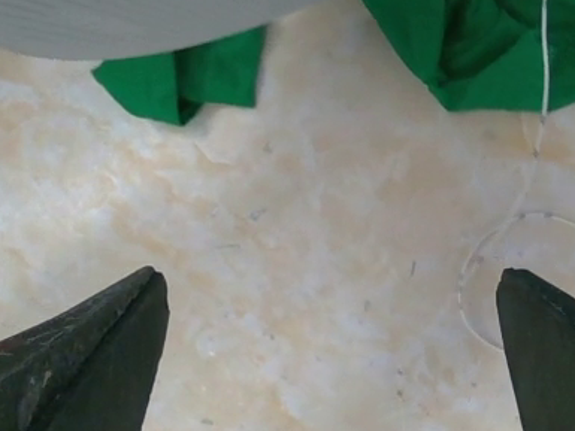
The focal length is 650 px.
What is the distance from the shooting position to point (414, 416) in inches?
13.15

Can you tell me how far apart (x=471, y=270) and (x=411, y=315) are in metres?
0.039

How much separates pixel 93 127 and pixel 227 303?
0.135 meters

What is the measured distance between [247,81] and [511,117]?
0.148 m

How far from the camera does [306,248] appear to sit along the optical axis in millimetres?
357

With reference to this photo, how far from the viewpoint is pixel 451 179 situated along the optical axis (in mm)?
341

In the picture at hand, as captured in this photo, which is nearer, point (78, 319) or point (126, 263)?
point (78, 319)

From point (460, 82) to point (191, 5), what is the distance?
0.498 ft

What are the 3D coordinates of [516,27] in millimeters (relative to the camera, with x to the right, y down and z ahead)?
(117, -96, 317)

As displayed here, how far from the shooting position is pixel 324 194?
1.174ft

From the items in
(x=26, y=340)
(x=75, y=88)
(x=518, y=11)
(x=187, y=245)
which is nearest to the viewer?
(x=26, y=340)

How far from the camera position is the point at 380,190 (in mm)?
350

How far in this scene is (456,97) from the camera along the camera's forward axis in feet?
1.072

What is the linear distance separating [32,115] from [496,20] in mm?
280

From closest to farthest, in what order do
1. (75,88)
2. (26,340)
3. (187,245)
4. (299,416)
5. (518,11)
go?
(26,340), (518,11), (299,416), (187,245), (75,88)

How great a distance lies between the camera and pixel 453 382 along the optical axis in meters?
0.331

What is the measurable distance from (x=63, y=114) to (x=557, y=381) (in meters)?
0.359

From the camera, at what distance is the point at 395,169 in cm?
34.9

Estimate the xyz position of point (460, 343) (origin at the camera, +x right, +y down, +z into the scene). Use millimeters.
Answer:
(91, 67, 331)

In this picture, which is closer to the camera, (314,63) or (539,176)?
(539,176)

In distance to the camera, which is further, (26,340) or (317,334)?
(317,334)

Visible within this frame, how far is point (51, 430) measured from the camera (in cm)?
9.4

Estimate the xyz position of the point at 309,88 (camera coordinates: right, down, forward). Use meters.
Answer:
(0.013, -0.072, 0.366)
